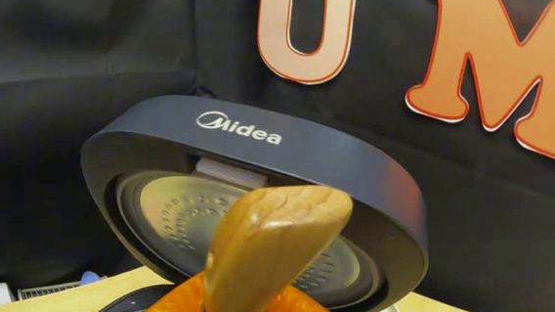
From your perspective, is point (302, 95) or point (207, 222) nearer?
point (207, 222)

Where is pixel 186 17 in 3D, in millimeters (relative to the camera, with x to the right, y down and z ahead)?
(-268, -478, 833)

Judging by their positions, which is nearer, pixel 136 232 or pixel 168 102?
pixel 168 102

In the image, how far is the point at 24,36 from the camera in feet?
1.899

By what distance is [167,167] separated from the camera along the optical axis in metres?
0.128

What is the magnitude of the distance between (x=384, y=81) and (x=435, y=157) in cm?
19.1

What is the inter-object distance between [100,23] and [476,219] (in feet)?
3.527

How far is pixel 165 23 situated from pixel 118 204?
805mm

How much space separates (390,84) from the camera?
0.559m

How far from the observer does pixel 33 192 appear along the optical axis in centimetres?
65.3

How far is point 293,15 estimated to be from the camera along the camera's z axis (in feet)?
2.115

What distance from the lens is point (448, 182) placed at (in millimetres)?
537

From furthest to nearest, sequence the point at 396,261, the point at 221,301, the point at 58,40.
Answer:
1. the point at 58,40
2. the point at 396,261
3. the point at 221,301

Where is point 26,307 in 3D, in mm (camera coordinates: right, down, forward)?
(-387, 300, 327)

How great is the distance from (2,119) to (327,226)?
2.811ft

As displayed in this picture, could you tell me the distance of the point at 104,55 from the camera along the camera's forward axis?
761 millimetres

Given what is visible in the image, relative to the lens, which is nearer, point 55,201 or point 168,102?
point 168,102

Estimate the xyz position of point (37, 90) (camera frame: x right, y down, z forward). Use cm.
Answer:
(-63.0, -18.6, 63.1)

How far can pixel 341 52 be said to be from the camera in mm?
601

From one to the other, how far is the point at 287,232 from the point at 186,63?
923 millimetres

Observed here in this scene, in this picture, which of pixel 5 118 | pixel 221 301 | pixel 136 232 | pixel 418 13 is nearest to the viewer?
pixel 221 301

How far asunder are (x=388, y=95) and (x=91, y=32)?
2.612 feet

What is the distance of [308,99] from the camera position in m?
0.681
